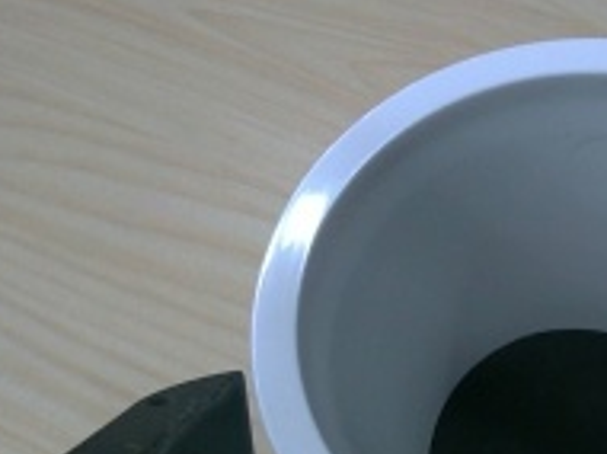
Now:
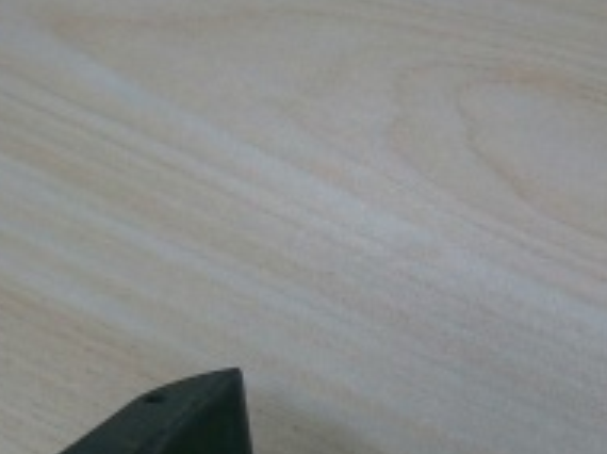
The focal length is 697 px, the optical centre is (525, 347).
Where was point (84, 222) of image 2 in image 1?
out of view
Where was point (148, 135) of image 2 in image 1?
out of view
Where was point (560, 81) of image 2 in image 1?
out of view
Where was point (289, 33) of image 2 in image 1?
out of view
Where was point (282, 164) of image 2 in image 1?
out of view
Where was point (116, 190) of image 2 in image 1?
out of view
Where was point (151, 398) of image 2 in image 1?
on the gripper
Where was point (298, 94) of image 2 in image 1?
out of view
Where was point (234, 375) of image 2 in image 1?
on the gripper
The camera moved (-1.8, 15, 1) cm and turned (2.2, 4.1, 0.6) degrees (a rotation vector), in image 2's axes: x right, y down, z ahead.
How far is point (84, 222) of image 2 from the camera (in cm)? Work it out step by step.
In image 1: out of view, so can't triangulate
Estimated depth: about 12.1 cm
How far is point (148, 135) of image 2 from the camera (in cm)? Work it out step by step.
In image 1: out of view, so can't triangulate
Estimated depth: about 13.0 cm
